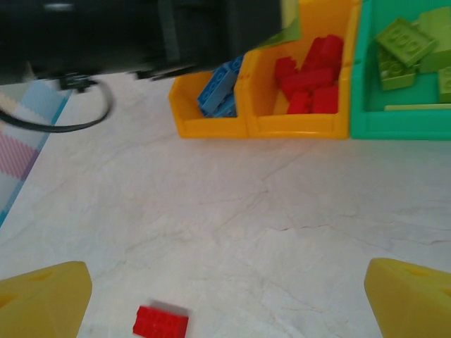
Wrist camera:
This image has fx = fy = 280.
When the green container @ column 371, row 122 and the orange bin @ column 323, row 17 are compared, the object farther from the robot's fingertips is the orange bin.
Carrying the orange bin @ column 323, row 17 to the long lime green lego @ column 402, row 39 means a horizontal move to the right in the frame.
If the robot picked up the red lego @ column 325, row 96, it would carry it to the long lime green lego @ column 402, row 39 by moving it to the right in the frame.
the on-screen vertical direction for getting the orange bin @ column 323, row 17 to the red lego @ column 325, row 96 is down
Looking at the image, the green container @ column 371, row 122 is positioned relative to the long lime green lego @ column 402, row 39 in this vertical direction: down.
